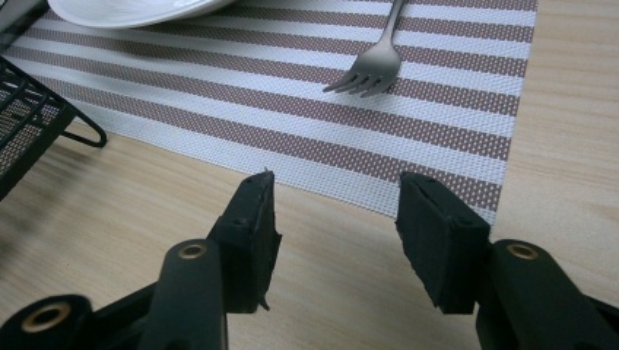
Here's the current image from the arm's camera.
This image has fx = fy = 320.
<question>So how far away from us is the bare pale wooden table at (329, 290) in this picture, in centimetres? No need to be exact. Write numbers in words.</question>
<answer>twelve centimetres</answer>
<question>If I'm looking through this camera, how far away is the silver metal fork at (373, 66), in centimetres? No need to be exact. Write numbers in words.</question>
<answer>sixteen centimetres</answer>
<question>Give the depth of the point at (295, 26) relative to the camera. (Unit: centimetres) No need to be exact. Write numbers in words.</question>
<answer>nineteen centimetres</answer>
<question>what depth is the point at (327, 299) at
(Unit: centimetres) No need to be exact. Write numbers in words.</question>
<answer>twelve centimetres</answer>
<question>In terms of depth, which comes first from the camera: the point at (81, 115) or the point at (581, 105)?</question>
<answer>the point at (581, 105)</answer>
